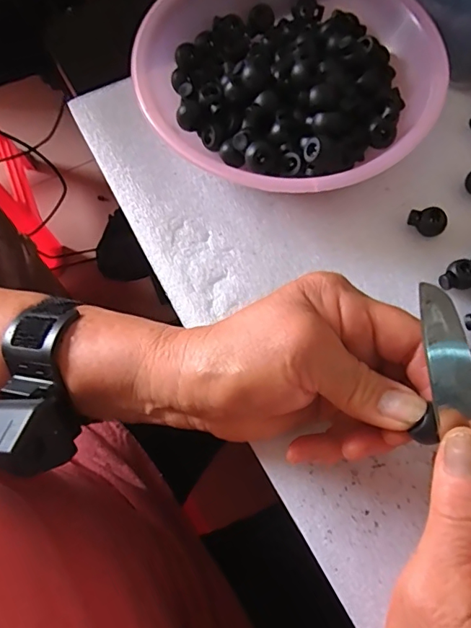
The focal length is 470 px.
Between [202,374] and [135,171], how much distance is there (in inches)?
6.81

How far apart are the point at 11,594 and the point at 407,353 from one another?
0.661 feet

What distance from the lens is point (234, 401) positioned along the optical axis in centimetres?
20.5

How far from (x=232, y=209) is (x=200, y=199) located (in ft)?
0.07

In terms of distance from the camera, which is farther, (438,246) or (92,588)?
(438,246)

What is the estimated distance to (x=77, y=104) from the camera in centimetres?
33.7

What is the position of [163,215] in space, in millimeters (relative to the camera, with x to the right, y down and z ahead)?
(-46, -63, 306)

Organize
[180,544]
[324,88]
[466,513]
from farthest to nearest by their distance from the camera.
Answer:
[180,544] → [324,88] → [466,513]

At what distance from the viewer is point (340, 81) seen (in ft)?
0.95

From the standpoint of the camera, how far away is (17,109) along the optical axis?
52.71 inches

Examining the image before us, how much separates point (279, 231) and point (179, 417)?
0.446 feet

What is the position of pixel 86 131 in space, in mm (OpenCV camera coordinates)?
(-102, -124, 332)

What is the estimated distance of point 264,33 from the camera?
34.6 centimetres

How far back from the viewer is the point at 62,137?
1214mm

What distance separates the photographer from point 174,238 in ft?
0.99

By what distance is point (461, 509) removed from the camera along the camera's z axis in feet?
0.55

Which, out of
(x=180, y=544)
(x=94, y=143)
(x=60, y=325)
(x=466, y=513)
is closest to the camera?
(x=466, y=513)

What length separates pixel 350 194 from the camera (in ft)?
1.02

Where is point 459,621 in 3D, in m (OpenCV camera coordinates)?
(0.075, 0.102, 0.150)

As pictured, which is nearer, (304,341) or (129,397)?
(304,341)

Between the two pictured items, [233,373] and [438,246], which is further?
[438,246]

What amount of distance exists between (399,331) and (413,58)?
0.21 metres

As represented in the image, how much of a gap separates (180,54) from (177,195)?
101mm
